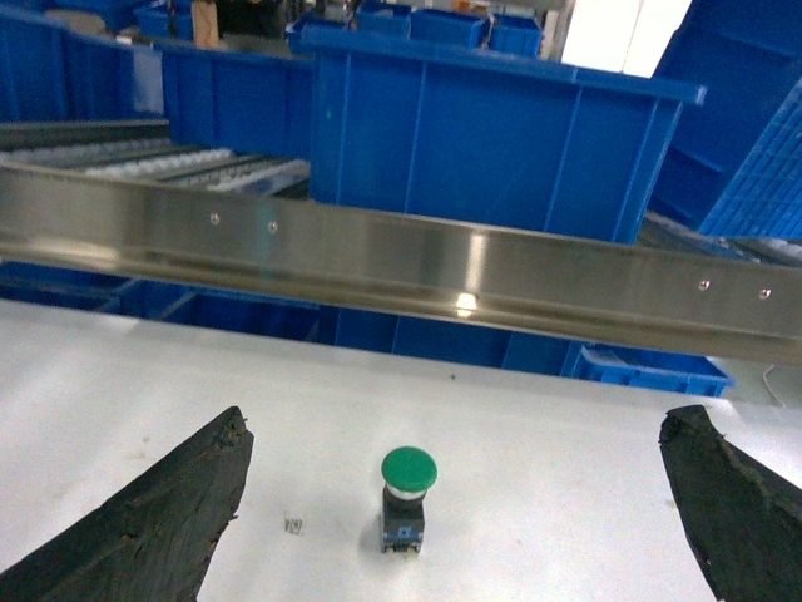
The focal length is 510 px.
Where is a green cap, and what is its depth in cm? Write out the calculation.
Location: (407, 467)
Opposite edges: (381, 469), (436, 469)
Size in pixels = 436 − 381 = 55 px
True size ≈ 3.7 cm
Distance = focal length × true size / size in pixels = 510 × 3.7 / 55 = 34.3 cm
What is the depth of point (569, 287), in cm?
47.3
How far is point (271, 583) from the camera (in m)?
0.340
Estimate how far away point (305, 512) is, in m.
0.390
